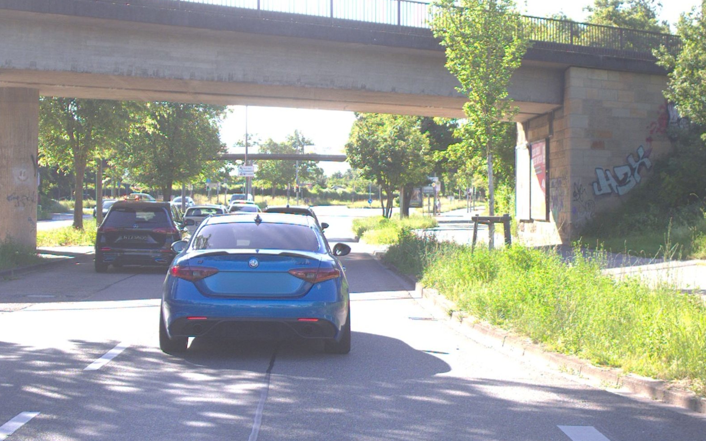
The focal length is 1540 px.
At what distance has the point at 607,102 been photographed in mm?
48102

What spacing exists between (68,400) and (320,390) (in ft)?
7.13

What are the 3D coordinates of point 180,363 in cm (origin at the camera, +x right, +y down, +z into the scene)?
(-163, 135, 1456)

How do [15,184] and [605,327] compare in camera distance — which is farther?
[15,184]

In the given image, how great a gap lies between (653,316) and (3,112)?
2342cm

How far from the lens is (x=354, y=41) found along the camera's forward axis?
1587 inches

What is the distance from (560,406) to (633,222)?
3684 centimetres

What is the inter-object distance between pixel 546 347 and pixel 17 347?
5.42 meters

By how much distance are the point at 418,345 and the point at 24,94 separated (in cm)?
2597

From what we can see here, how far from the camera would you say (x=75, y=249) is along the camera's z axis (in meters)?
40.3

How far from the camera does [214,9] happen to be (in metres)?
38.2

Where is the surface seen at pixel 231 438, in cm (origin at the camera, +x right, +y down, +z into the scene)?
(-78, 140, 988)

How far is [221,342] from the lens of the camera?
1409cm

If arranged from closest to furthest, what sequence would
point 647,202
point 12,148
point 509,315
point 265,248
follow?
point 265,248 < point 509,315 < point 12,148 < point 647,202

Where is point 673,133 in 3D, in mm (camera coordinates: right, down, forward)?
(10490, -2848, 50541)

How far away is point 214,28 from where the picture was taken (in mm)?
37240

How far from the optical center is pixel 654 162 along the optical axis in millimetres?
49760

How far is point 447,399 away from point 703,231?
27074 mm

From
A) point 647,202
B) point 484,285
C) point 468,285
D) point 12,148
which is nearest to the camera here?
point 484,285

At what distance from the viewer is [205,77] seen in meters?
38.5

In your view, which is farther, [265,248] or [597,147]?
[597,147]

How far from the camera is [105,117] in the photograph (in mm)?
54949

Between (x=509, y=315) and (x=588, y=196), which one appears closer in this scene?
(x=509, y=315)
